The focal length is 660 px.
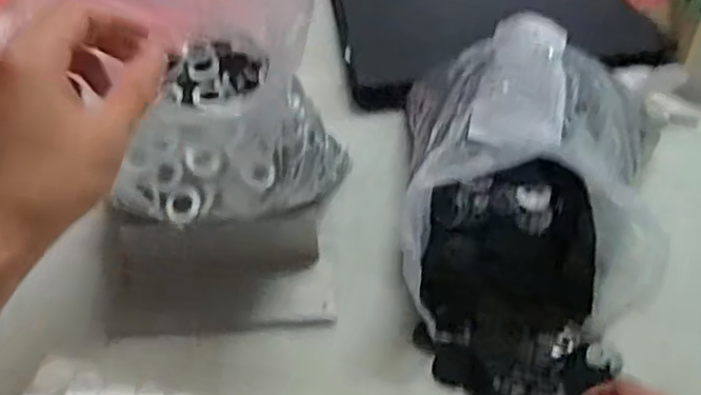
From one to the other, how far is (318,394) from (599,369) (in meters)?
0.214

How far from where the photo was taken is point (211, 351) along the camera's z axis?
52.9 centimetres

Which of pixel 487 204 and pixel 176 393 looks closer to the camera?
pixel 176 393

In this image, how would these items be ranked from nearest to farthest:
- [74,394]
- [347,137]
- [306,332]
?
[74,394]
[306,332]
[347,137]

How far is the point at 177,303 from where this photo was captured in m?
0.560

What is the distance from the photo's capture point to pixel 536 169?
1.808 feet

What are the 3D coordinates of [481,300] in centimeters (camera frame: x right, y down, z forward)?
(10.3, 8.2, 53.7)

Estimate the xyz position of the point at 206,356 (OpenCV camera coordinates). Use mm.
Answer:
(-117, 128, 524)

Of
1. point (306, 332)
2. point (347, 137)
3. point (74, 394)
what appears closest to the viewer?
point (74, 394)

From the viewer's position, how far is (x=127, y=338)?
551 millimetres

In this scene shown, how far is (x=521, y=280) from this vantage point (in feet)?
1.755

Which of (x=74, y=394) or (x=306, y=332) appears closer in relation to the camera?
(x=74, y=394)

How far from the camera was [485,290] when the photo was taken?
0.539 m

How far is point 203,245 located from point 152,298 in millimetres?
64

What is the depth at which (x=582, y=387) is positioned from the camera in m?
0.500

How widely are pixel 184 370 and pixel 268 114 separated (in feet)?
0.699

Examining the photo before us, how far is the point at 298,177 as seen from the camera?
21.49 inches

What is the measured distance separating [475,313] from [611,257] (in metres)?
0.110

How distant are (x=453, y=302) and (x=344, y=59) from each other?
412 mm

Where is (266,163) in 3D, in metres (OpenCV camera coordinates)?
(-0.063, -0.025, 0.480)

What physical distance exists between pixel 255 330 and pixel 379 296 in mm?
112

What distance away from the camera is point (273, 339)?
54.2 centimetres

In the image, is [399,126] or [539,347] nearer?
[539,347]
